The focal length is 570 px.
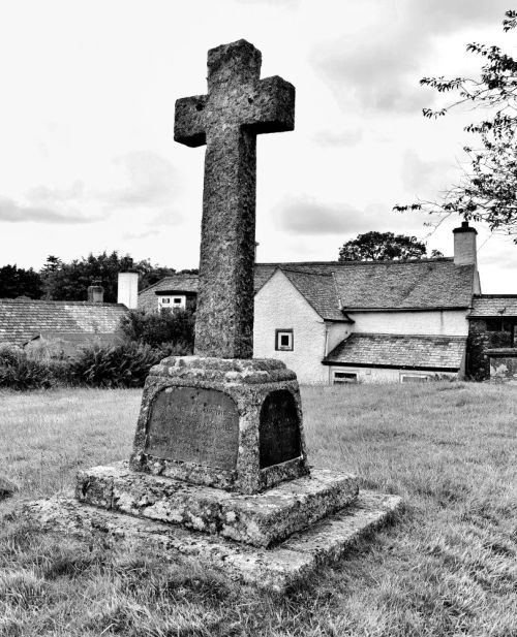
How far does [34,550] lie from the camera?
3863 mm

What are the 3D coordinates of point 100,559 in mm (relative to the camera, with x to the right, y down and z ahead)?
(-1038, 1586, 3777)

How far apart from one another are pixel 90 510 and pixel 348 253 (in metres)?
64.0

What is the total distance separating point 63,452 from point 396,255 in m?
58.9

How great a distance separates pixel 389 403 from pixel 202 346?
743 centimetres

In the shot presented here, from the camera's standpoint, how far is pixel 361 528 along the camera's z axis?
4.19 meters

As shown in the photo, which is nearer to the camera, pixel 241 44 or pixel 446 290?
pixel 241 44

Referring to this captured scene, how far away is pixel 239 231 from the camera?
4.79m

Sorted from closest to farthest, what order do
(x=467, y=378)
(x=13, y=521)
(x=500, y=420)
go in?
(x=13, y=521)
(x=500, y=420)
(x=467, y=378)

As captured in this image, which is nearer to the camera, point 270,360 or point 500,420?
point 270,360

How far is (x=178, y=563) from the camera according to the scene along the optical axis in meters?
3.65

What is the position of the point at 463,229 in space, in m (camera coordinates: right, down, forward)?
(10.25, -4.44, 28.64)

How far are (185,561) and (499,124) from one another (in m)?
8.67

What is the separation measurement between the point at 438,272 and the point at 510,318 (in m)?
5.02

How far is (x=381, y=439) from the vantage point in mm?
7816

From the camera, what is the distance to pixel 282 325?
29297mm

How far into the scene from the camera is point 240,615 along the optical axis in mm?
3051

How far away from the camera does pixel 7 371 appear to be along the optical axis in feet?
52.5

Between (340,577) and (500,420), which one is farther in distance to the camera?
(500,420)

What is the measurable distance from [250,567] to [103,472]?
1.83m

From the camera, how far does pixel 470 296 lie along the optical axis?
2670 cm

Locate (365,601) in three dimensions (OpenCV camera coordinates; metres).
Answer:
(0.60, 1.59, 3.22)

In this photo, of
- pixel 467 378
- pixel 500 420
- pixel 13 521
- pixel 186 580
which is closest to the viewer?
pixel 186 580
